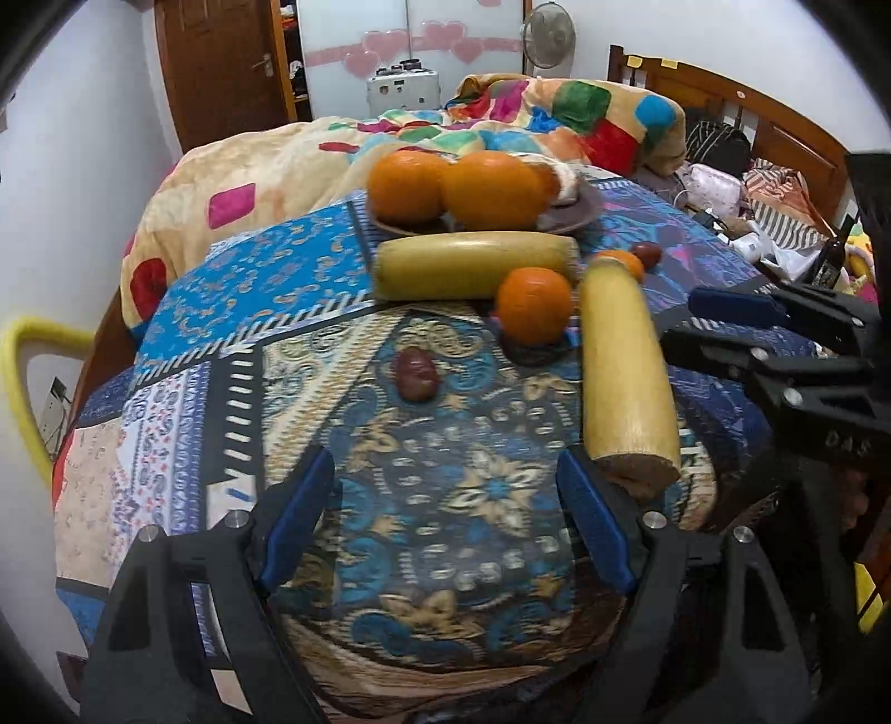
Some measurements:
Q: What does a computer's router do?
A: A router passes data between networks, such as a home network and the internet.
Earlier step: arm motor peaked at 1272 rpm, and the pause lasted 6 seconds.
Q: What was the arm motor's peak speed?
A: The arm motor peaked at 1272 rpm.
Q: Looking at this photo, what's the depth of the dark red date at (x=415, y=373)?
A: About 14.5 cm
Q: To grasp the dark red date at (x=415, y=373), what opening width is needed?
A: About 1.9 cm
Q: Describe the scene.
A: A gripper with dark jaws and blue pads reaches over a patterned cloth holding orange fruits, thick yellow cylindrical pieces and small dark red fruits, with a plate of more fruit behind. Beyond it is a bed with a colourful blanket and a wooden headboard. A standing fan, a wooden door and a white wardrobe with pink hearts are at the back of the room.
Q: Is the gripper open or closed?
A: It's open.
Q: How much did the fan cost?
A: Can't tell from the photo.
